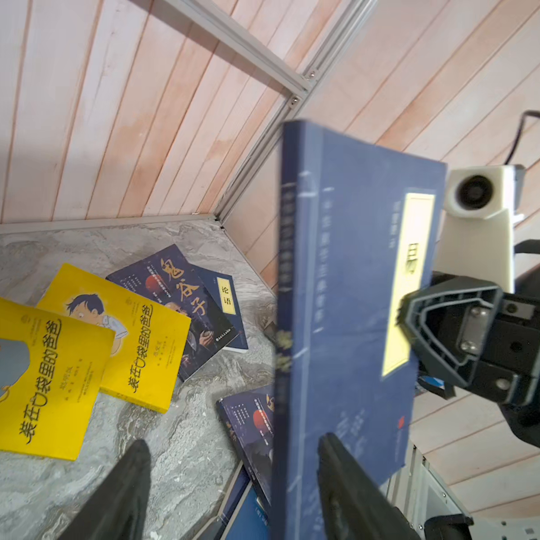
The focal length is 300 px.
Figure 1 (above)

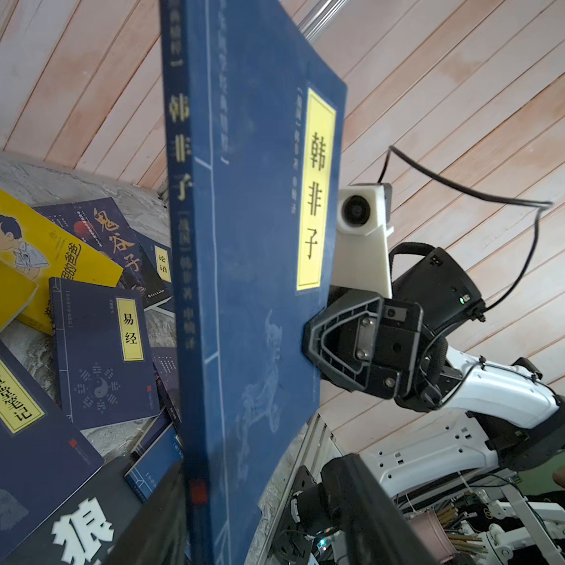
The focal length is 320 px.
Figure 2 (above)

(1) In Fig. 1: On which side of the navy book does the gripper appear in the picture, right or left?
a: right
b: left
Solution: b
